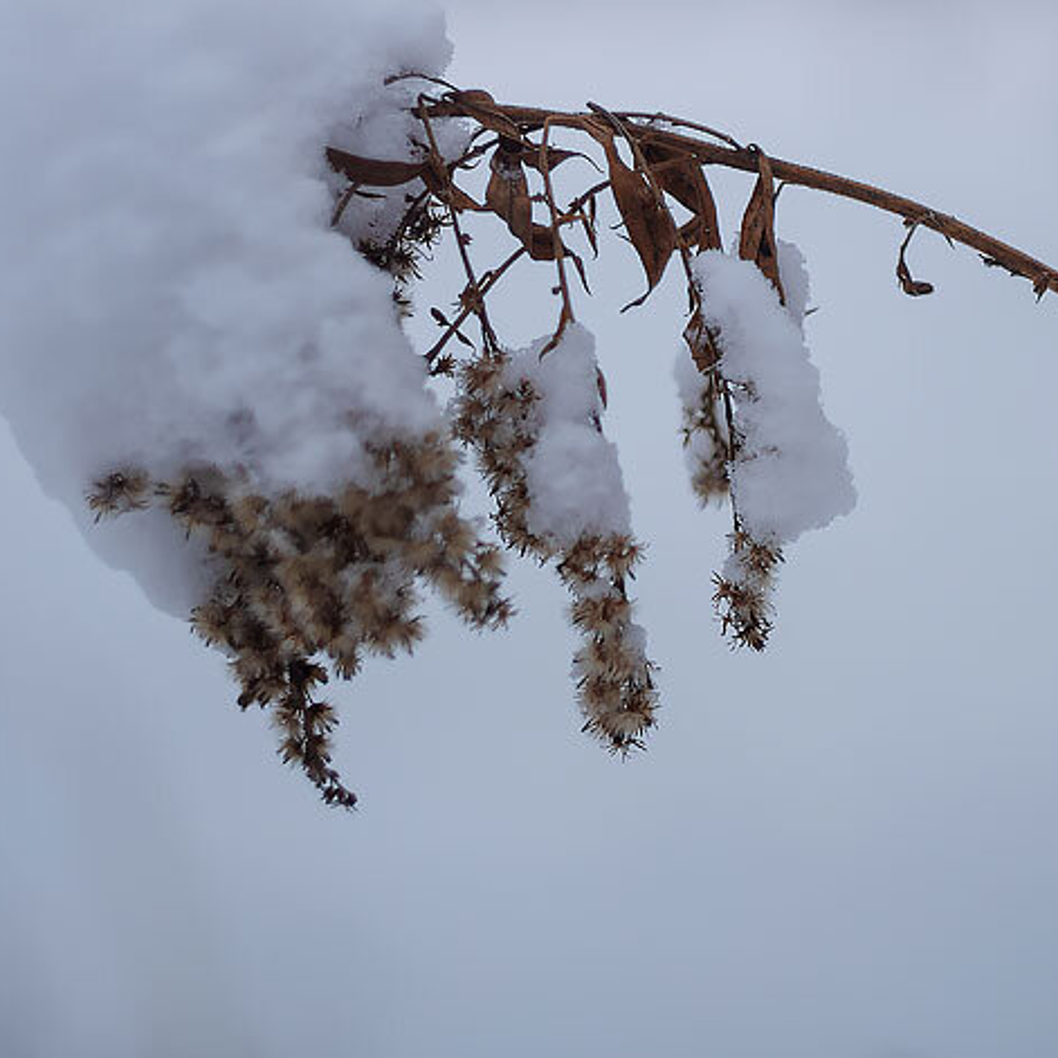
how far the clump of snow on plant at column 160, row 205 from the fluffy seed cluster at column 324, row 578 6.5 centimetres
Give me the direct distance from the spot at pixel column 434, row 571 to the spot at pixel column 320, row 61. 8.7 centimetres
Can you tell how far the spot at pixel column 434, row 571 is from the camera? 22.4 centimetres
